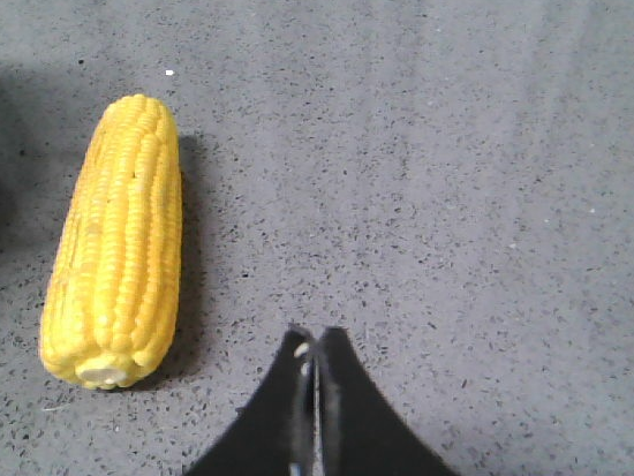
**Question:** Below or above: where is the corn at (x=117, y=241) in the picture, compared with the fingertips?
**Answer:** above

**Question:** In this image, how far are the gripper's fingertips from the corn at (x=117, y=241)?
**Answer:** 140 mm

